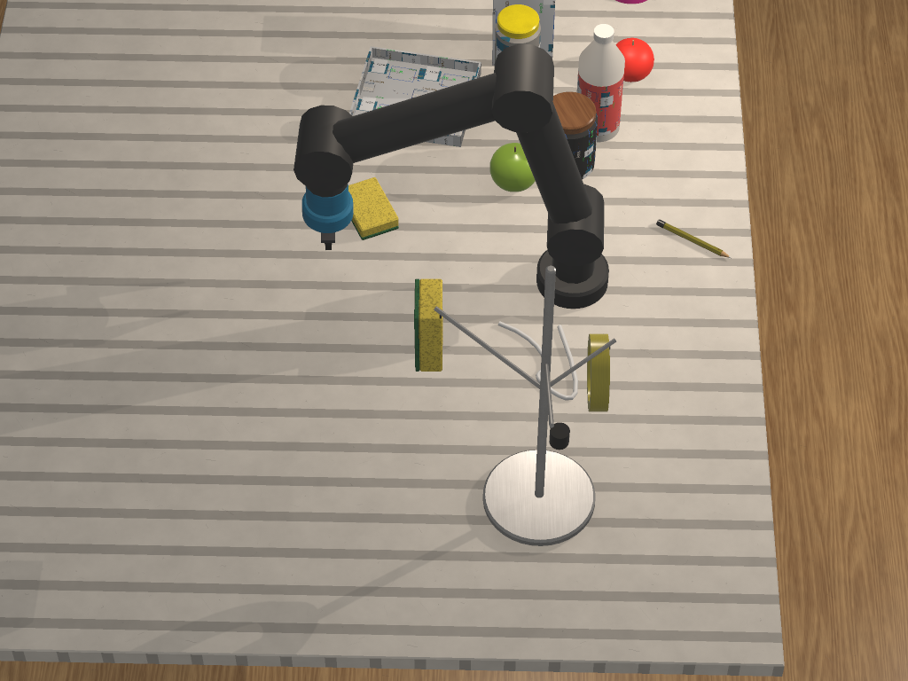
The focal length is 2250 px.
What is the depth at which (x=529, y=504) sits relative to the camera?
10.012 feet

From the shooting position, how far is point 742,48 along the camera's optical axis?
4559 millimetres

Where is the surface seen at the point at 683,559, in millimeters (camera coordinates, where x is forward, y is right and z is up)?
(3014, 307, -293)

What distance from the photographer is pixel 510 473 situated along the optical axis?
10.113ft

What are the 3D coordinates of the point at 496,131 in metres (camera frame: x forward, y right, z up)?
(3.500, 0.066, 0.325)

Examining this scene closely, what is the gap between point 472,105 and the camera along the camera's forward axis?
117.79 inches

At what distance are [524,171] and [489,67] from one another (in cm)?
28.5

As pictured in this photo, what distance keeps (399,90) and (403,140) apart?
0.529 m

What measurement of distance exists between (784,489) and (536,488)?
0.967 m

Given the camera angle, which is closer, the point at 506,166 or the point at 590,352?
the point at 590,352

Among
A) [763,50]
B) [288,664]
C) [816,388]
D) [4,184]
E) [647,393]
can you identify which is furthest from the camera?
[763,50]

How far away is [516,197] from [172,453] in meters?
0.681

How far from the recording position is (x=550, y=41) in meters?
3.545

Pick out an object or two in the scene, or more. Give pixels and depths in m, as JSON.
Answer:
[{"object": "sponge", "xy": [428, 324], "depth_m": 2.887}]

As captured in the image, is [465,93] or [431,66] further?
[431,66]

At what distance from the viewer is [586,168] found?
3.416 m

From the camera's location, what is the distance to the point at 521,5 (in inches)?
136.34

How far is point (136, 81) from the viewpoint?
3569 millimetres
